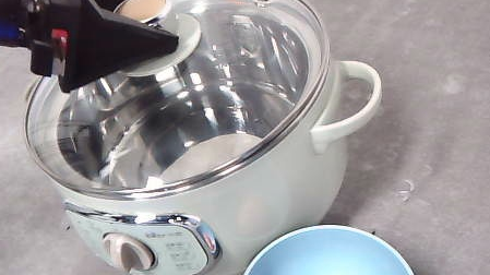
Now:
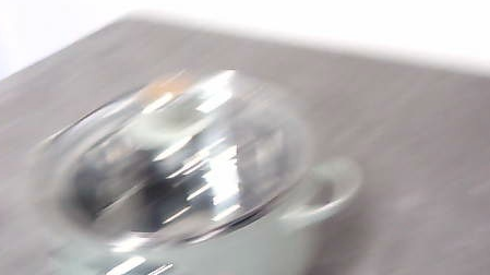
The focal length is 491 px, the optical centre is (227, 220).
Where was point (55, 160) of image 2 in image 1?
[47, 109]
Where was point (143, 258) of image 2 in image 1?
[156, 209]
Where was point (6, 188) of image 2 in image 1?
[12, 141]
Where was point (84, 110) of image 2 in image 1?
hidden
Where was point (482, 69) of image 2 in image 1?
out of view
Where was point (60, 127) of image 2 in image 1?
hidden
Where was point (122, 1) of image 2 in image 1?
out of view
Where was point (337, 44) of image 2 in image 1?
out of view
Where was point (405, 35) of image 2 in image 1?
out of view
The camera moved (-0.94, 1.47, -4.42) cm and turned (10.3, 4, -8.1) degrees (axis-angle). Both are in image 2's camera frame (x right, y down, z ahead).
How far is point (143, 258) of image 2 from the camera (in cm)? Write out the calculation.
In image 1: (156, 209)
Lens distortion: small
Corrected for the turn = (156, 209) rotated by (-10.3, -4, 8.1) degrees = (116, 285)
Shift in x = 116 - 143 = -27 px
Pixels from centre = 116 - 227 = -111 px
Depth = (focal length * move right - pixels from centre * move ahead) / shift = (491 * (-0.94) - (-111) * (-4.42)) / (-27) = (-461.54 - 490.62) / (-27) = -952.16 / (-27) = 35.3 cm
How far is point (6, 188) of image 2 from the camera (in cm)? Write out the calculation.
In image 1: (12, 141)
Lens distortion: small
Corrected for the turn = (12, 141) rotated by (-10.3, -4, 8.1) degrees = (-18, 196)
Shift in x = -18 - 6 = -24 px
Pixels from centre = -18 - 227 = -245 px
Depth = (focal length * move right - pixels from centre * move ahead) / shift = (491 * (-0.94) - (-245) * (-4.42)) / (-24) = (-461.54 - 1082.9) / (-24) = -1544.44 / (-24) = 64.4 cm
